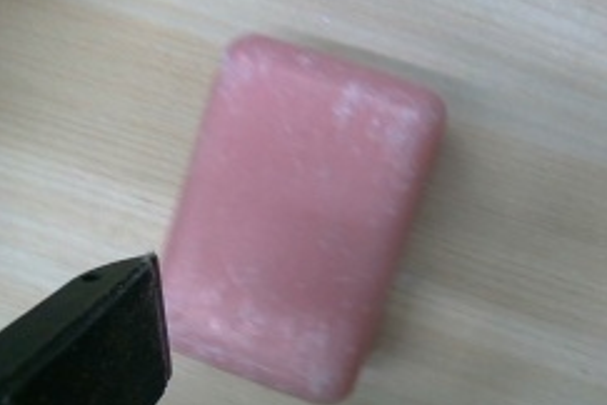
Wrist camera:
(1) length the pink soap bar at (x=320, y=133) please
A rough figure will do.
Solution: It comes to about 3 inches.
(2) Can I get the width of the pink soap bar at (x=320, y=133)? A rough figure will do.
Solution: roughly 2 inches
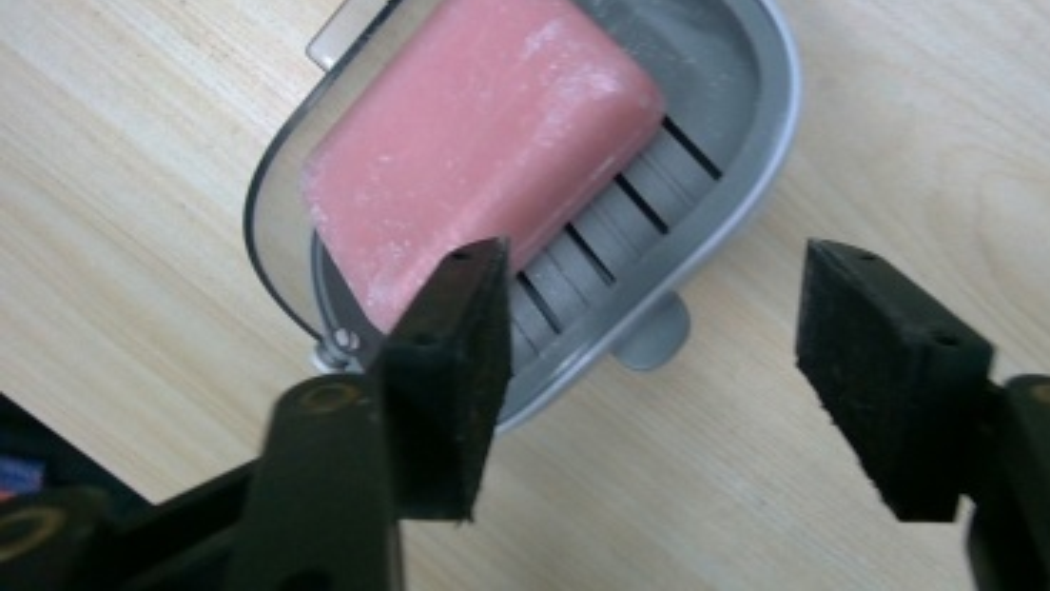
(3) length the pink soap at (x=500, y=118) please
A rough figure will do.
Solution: It comes to about 4 inches.
